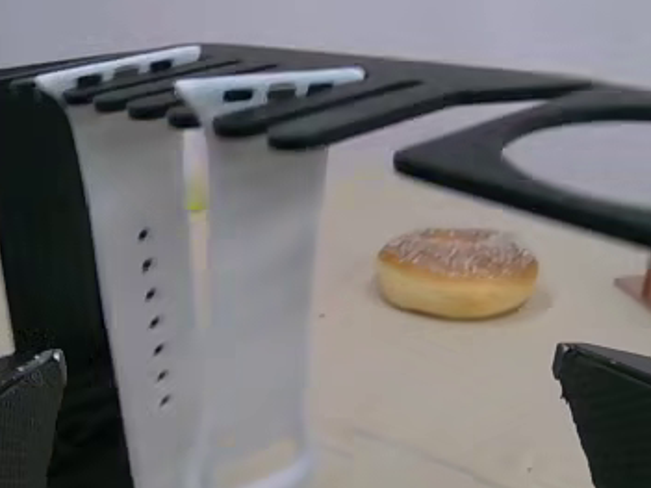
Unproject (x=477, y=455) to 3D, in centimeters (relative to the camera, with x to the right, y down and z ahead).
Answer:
(6.2, 8.8, 30.7)

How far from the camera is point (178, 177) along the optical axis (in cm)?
13.9

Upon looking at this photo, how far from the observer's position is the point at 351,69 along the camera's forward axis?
0.115 meters

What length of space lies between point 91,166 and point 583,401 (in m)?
0.087

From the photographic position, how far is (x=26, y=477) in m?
0.080

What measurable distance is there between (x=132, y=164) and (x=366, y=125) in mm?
55

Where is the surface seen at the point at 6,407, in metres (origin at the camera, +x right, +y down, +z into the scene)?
(-0.035, 0.018, 0.075)

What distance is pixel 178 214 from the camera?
0.143m

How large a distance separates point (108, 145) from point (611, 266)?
0.439 meters

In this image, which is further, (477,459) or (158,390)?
(477,459)

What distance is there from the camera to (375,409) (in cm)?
33.5

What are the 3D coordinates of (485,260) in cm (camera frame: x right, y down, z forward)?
(8.8, 1.0, 42.3)

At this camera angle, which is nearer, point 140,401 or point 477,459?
point 140,401

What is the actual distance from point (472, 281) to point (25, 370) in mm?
349

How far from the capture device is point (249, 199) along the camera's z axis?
0.389 feet

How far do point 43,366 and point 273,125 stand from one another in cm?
4.4

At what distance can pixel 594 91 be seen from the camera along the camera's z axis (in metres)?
0.100

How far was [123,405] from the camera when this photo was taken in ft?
0.501

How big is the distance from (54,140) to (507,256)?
0.335 m

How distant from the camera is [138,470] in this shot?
16.1 cm
